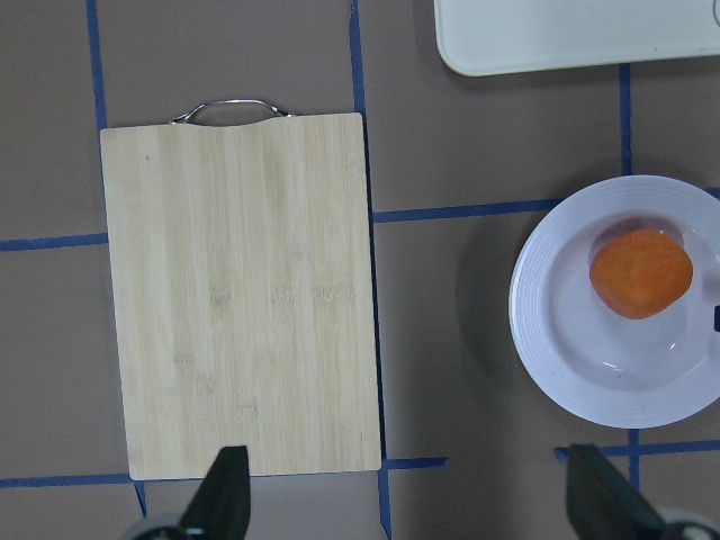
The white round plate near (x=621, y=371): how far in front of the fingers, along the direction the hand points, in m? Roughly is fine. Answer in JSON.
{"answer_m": 0.31}
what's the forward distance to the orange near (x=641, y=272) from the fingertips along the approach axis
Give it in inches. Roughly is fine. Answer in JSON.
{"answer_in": 10}
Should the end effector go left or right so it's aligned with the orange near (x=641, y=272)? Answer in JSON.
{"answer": "right"}
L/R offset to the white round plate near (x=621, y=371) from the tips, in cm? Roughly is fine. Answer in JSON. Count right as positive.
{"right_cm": 22}
